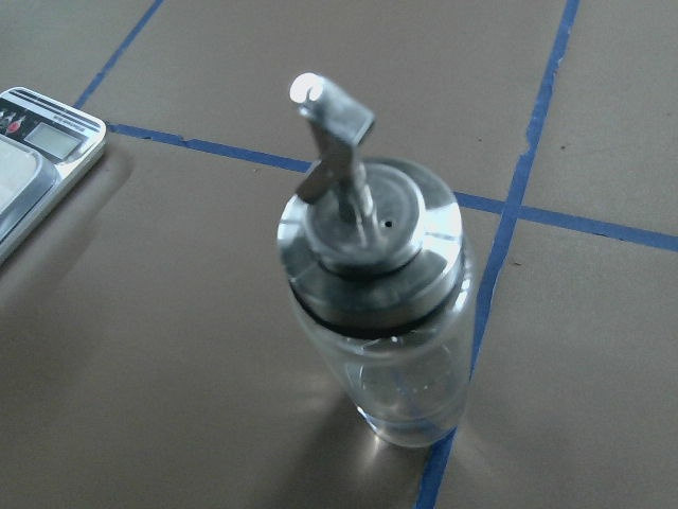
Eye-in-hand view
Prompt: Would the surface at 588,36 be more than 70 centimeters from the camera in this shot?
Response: no

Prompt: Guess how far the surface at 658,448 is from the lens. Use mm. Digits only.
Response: 239

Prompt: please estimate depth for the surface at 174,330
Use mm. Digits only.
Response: 318

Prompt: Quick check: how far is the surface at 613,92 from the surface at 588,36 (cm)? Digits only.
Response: 6.2

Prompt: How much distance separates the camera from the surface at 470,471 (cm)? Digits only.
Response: 24.8

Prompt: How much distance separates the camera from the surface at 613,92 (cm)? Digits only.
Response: 34.8

